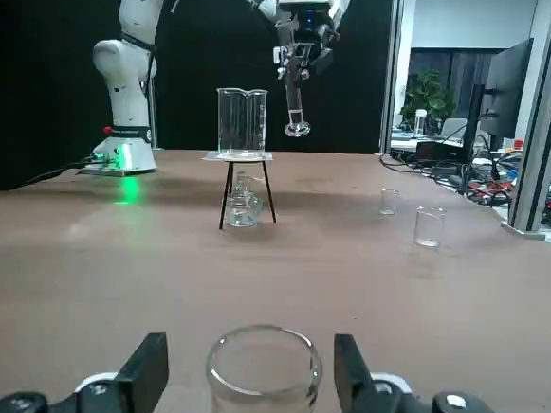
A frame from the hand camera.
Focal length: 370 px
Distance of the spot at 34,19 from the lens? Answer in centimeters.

Its depth is about 101.2 cm.

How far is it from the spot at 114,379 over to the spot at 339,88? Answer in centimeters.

It comes to 180.4 cm.

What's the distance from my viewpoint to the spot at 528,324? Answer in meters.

Its depth is about 0.393 m.

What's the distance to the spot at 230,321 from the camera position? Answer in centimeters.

Maybe 38.7 cm.

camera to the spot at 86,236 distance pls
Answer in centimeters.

It's roughly 62.5 cm from the lens.

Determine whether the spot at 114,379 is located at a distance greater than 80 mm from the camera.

yes

